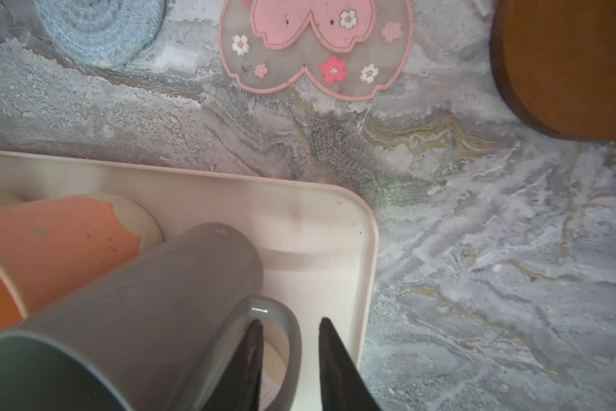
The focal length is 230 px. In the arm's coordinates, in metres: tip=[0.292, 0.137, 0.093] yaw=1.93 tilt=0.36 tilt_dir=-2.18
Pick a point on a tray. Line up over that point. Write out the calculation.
Tray: pixel (309, 224)
Going straight down, the gripper lands at: (308, 254)
Offset right in the picture ~ 0.000 m
Offset up in the picture ~ 0.021 m
Picture right, in the arm's axes = (cos(yaw), sin(yaw)) = (cos(1.93), sin(1.93)) = (-0.352, 0.936)
Picture up, in the arm's axes = (-sin(yaw), cos(yaw)) = (-0.936, -0.352)
Move = offset right * picture right + offset up * picture up = 0.000 * (-0.352, 0.936) + 0.021 * (-0.936, -0.352) = (-0.020, -0.007) m
Goal = tip + move = (0.292, 0.137) + (-0.020, -0.007) = (0.272, 0.130) m
Distance to move = sqrt((-0.020)**2 + (-0.007)**2) = 0.021 m
Lined up before moving (within 0.02 m)? 0.021 >= 0.02, so no
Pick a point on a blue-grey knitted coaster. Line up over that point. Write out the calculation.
Blue-grey knitted coaster: pixel (101, 32)
Going straight down, the gripper lands at: (308, 254)
Offset right in the picture ~ -0.150 m
Offset up in the picture ~ 0.149 m
Picture right, in the arm's axes = (cos(yaw), sin(yaw)) = (cos(1.93), sin(1.93)) = (-0.352, 0.936)
Picture up, in the arm's axes = (-sin(yaw), cos(yaw)) = (-0.936, -0.352)
Move = offset right * picture right + offset up * picture up = -0.150 * (-0.352, 0.936) + 0.149 * (-0.936, -0.352) = (-0.087, -0.193) m
Goal = tip + move = (0.292, 0.137) + (-0.087, -0.193) = (0.205, -0.056) m
Distance to move = sqrt((-0.087)**2 + (-0.193)**2) = 0.212 m
Lined up before moving (within 0.02 m)? 0.212 >= 0.02, so no
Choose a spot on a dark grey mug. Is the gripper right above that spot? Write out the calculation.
Dark grey mug: pixel (133, 344)
Going straight down, the gripper lands at: (308, 254)
Offset right in the picture ~ -0.048 m
Offset up in the picture ~ 0.007 m (as if seen from straight overhead; perspective puts the point's pixel below the landing spot)
Picture right, in the arm's axes = (cos(yaw), sin(yaw)) = (cos(1.93), sin(1.93)) = (-0.352, 0.936)
Picture up, in the arm's axes = (-sin(yaw), cos(yaw)) = (-0.936, -0.352)
Move = offset right * picture right + offset up * picture up = -0.048 * (-0.352, 0.936) + 0.007 * (-0.936, -0.352) = (0.010, -0.047) m
Goal = tip + move = (0.292, 0.137) + (0.010, -0.047) = (0.302, 0.090) m
Distance to move = sqrt(0.010**2 + (-0.047)**2) = 0.048 m
Lined up (within 0.02 m)? 0.048 >= 0.02, so no
